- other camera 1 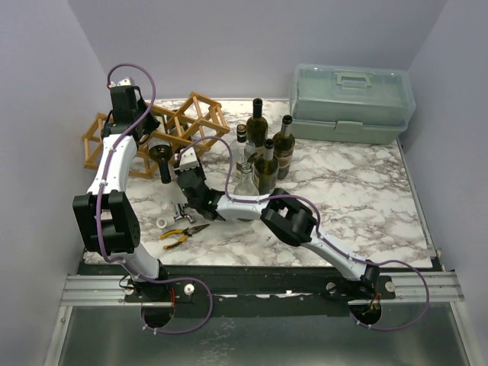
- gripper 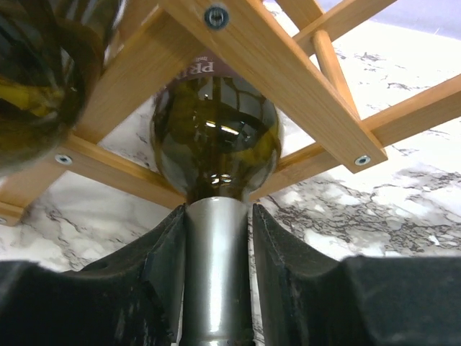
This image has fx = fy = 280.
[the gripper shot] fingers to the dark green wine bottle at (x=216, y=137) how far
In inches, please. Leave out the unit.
1.7
